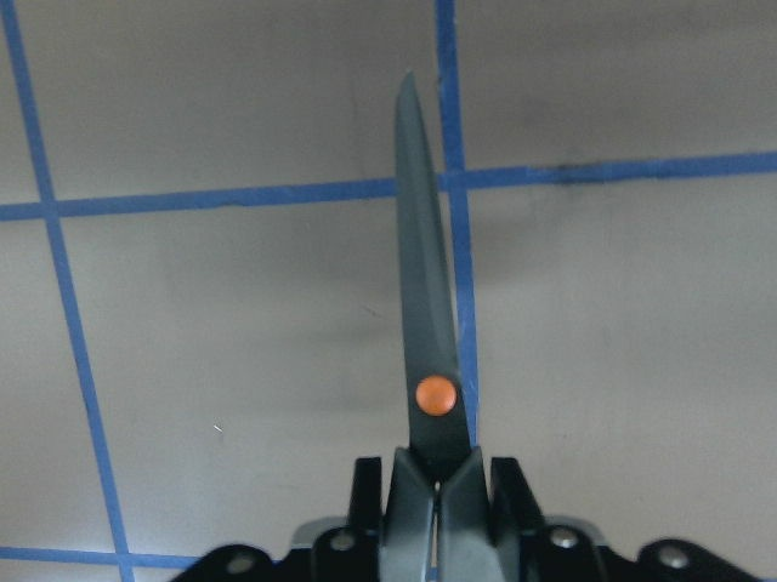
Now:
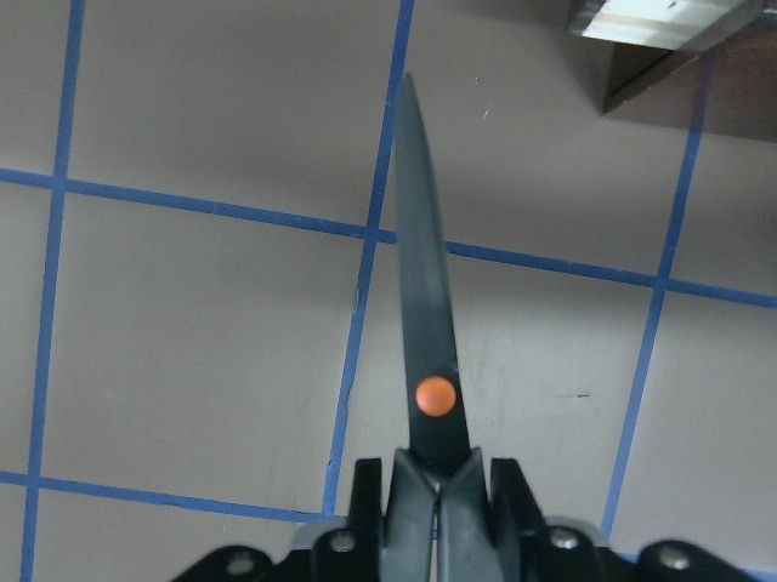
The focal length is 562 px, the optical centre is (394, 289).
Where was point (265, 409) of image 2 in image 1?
[325, 18]
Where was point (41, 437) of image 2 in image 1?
[43, 144]
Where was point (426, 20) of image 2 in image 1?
out of view
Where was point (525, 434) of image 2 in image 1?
out of view
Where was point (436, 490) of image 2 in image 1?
moved
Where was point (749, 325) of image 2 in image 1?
out of view
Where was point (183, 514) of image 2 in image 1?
[249, 218]
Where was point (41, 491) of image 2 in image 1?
[64, 224]
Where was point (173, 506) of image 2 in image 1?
[231, 208]
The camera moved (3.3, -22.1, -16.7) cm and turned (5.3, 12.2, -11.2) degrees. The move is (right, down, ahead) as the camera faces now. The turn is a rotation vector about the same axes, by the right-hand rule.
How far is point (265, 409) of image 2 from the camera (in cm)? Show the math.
Same point in image 1: (325, 18)
Lens distortion: small
With the camera's turn undone = (325, 18) rotated by (-5.3, -12.2, 11.2) degrees = (255, 51)
Parallax in y = 51 − 409 = -358 px
Pixels from centre = 51 − 289 = -238 px
Depth = (focal length × move down − pixels from centre × move ahead) / parallax = (562 × (-22.1) − (-238) × (-16.7)) / (-358) = (-12420.2 − 3974.6) / (-358) = -16394.8 / (-358) = 45.8 cm
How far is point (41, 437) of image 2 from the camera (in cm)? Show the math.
Same point in image 1: (43, 144)
Lens distortion: small
With the camera's turn undone = (43, 144) rotated by (-5.3, -12.2, 11.2) degrees = (-100, 92)
Parallax in y = 92 − 437 = -345 px
Pixels from centre = 92 − 289 = -197 px
Depth = (focal length × move down − pixels from centre × move ahead) / parallax = (562 × (-22.1) − (-197) × (-16.7)) / (-345) = (-12420.2 − 3289.9) / (-345) = -15710.1 / (-345) = 45.5 cm
